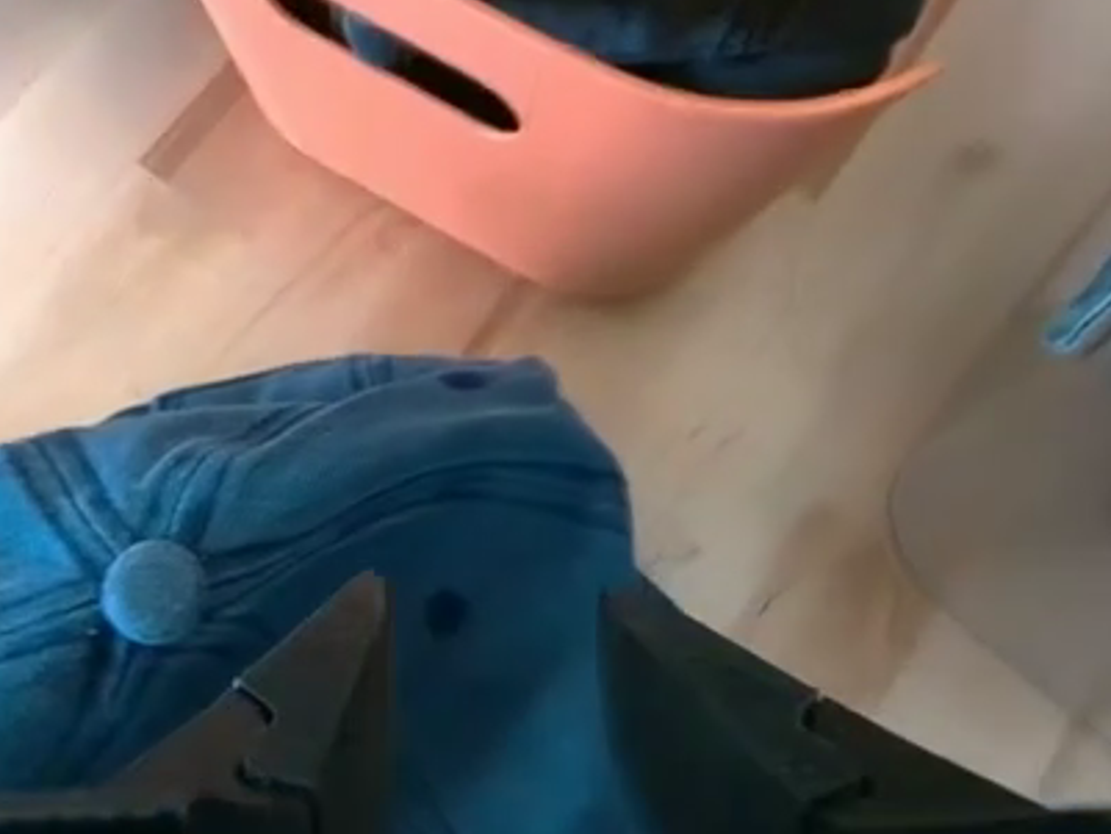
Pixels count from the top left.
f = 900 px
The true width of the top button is 1.7 cm.
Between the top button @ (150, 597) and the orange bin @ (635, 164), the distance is 12.1 cm.
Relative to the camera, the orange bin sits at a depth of 17.4 cm.
